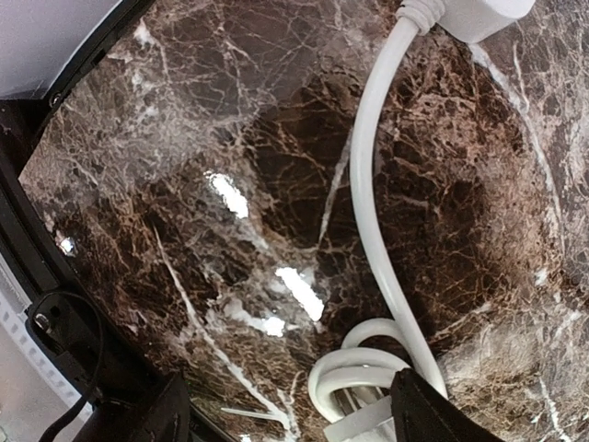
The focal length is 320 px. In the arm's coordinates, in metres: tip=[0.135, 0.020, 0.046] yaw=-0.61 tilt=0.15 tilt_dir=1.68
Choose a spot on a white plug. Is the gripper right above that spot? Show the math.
White plug: pixel (471, 20)
Where the gripper would land: (302, 322)
Offset right in the image ≈ 0.056 m
Offset up in the image ≈ 0.116 m
Image right, in the arm's axes = (cos(yaw), sin(yaw)) = (cos(-0.61), sin(-0.61)) = (0.820, -0.573)
Image up, in the arm's axes = (-sin(yaw), cos(yaw)) = (0.573, 0.820)
Move = offset right × image right + offset up × image up = 0.056 × (0.820, -0.573) + 0.116 × (0.573, 0.820) = (0.112, 0.063) m
Target = tip + move = (0.135, 0.020) + (0.112, 0.063) = (0.247, 0.083) m
Length of the move = √(0.112² + 0.063²) = 0.129 m
Lined up (within 0.02 m)? 0.129 ≥ 0.02, so no
